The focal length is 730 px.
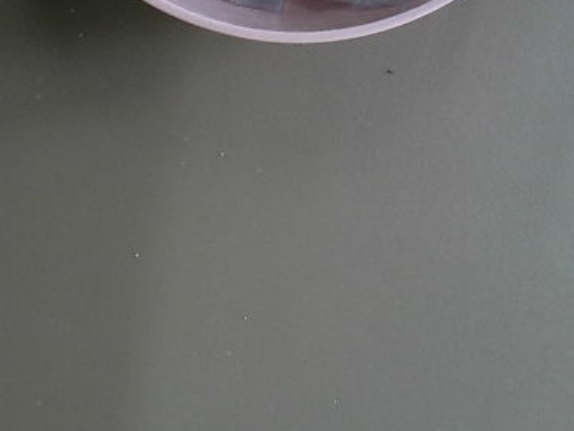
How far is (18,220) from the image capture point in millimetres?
338

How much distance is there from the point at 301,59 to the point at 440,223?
3.96 inches

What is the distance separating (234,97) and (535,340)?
7.25 inches

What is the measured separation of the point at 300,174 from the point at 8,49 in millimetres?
146

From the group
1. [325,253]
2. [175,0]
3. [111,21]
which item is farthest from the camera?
[325,253]

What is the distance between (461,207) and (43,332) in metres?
0.207

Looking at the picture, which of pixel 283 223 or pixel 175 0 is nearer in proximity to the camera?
pixel 175 0

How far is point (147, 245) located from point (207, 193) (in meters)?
0.038

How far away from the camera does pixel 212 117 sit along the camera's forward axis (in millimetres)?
334

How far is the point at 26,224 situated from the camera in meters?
0.338

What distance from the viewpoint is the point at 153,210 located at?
34.0 centimetres

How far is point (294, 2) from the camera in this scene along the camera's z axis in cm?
28.3

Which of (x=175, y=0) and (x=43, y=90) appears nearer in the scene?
(x=175, y=0)

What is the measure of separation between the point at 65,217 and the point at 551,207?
228 millimetres

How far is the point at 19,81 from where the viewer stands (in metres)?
0.327

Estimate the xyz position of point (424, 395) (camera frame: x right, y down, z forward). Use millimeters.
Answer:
(66, 86, 362)

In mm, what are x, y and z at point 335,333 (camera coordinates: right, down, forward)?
(23, 56, 355)

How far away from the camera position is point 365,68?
1.096 ft

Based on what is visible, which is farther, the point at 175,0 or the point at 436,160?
the point at 436,160

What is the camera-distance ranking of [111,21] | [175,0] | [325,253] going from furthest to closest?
[325,253] → [111,21] → [175,0]

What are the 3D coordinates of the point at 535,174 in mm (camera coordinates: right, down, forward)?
(115, -19, 346)

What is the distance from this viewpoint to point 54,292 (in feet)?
1.131

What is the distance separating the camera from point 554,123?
0.343 metres
